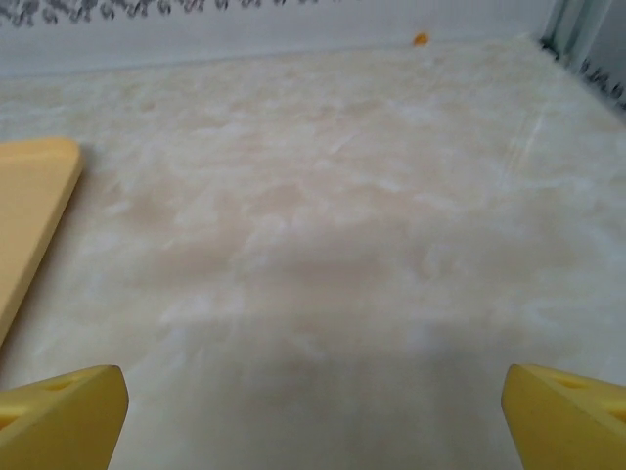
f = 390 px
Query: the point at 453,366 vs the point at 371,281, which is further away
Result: The point at 371,281
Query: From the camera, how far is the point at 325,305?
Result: Roughly 19 cm
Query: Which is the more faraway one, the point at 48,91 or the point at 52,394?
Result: The point at 48,91
